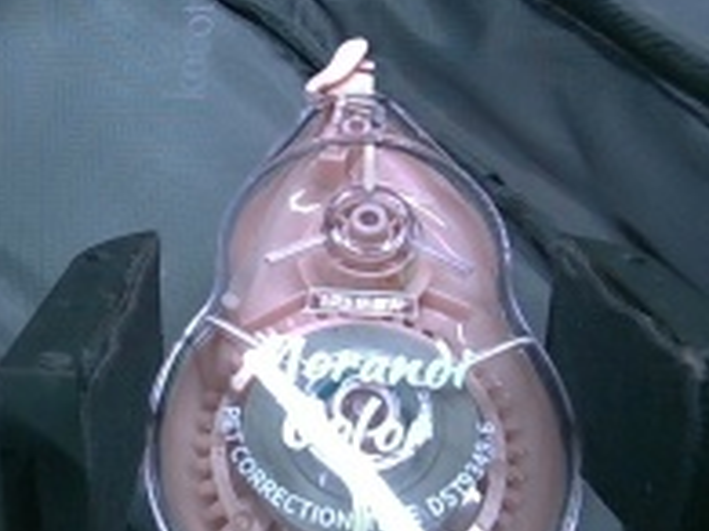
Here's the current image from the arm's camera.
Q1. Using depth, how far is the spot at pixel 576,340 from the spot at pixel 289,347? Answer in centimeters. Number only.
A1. 3.2

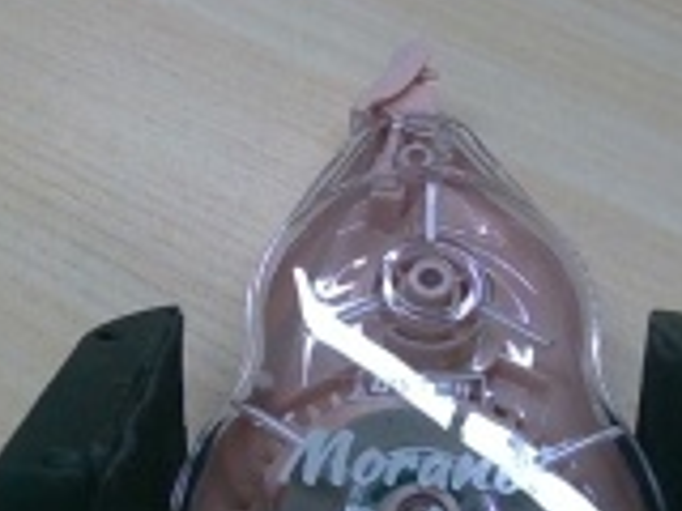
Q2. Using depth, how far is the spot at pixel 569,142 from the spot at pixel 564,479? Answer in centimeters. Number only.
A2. 6.9

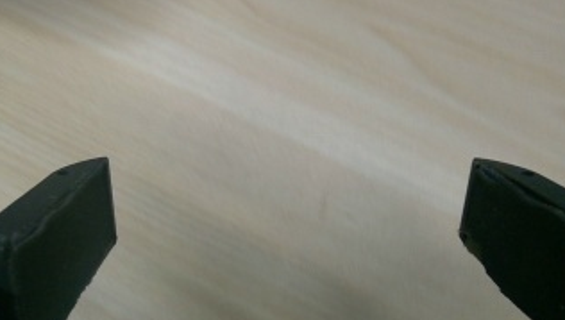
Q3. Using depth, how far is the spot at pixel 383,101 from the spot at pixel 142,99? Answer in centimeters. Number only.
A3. 9.8

